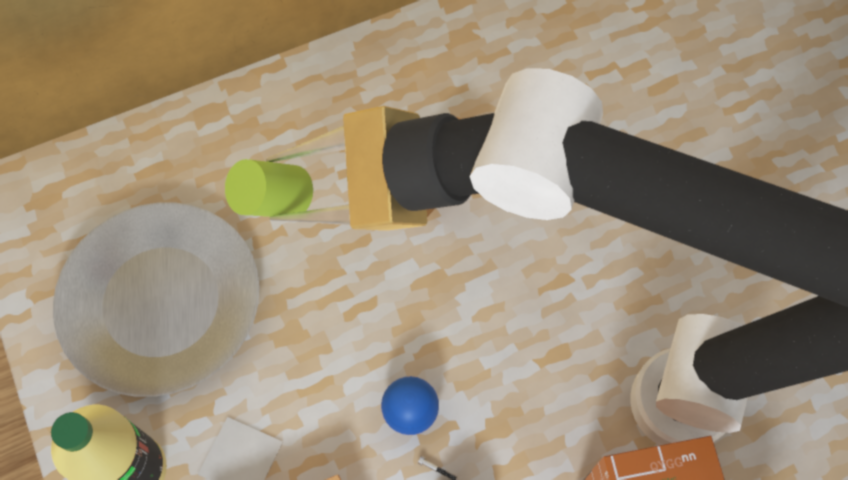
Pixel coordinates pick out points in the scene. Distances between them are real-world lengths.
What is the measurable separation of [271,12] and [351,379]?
1.336 ft

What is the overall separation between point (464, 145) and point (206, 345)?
0.424 m

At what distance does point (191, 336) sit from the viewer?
1026 mm

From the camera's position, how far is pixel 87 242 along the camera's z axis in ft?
3.445

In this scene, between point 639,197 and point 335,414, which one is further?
point 335,414

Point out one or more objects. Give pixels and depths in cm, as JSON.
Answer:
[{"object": "cylinder", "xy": [267, 188], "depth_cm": 83.0}, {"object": "plate", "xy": [156, 299], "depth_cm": 104.2}]

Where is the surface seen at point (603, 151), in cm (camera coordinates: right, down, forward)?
(12.2, -6.0, 67.9)

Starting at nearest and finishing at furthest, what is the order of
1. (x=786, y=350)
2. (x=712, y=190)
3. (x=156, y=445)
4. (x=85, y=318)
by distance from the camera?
1. (x=712, y=190)
2. (x=786, y=350)
3. (x=156, y=445)
4. (x=85, y=318)

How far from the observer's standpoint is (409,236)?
107.2cm

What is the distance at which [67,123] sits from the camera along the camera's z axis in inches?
43.52

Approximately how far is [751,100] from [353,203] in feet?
1.859

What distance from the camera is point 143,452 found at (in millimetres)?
900

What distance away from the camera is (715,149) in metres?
1.109

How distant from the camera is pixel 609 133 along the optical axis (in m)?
0.689

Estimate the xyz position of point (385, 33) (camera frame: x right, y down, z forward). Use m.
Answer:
(-0.045, -0.242, 1.171)

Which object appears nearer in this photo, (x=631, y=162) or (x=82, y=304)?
(x=631, y=162)

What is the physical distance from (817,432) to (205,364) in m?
0.612

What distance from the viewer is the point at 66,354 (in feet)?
3.288
